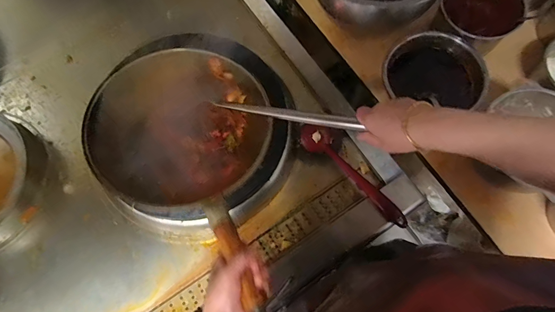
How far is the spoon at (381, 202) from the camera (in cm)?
70.4
